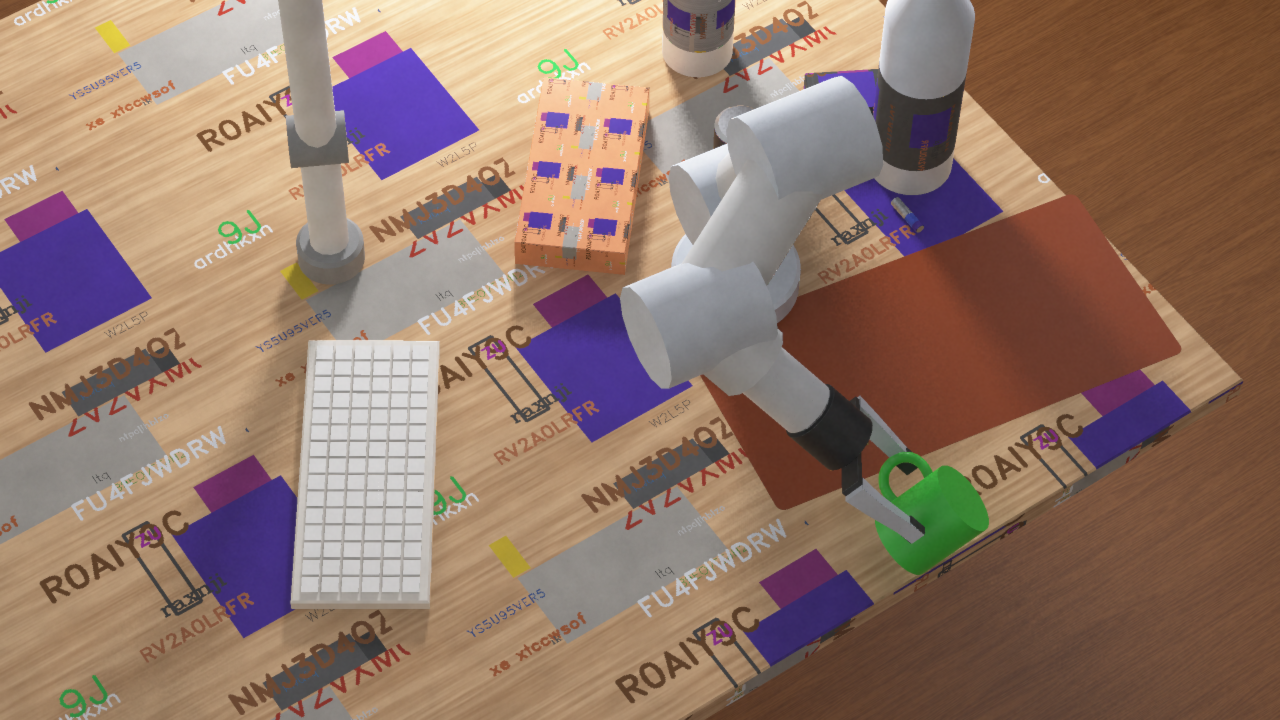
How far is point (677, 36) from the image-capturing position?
316.8cm

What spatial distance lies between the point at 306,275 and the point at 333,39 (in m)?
0.319

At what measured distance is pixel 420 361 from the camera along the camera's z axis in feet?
9.764

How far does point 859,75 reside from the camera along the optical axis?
10.368ft

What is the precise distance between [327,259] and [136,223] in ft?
0.712

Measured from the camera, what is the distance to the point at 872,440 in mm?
2839

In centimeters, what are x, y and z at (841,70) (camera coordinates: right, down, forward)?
(21.5, -30.9, 321.9)

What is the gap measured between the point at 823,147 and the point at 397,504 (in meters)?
0.551

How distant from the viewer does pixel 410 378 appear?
2968 millimetres

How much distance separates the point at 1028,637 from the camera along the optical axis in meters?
3.776

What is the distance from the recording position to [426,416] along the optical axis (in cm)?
294.1

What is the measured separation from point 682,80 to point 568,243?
0.904 ft

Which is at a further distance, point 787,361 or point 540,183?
point 540,183

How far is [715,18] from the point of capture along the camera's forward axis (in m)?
3.139

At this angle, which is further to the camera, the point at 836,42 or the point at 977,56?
the point at 977,56

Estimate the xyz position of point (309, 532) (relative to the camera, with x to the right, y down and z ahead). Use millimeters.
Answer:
(-314, 164, 2862)

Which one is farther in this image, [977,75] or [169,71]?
[977,75]
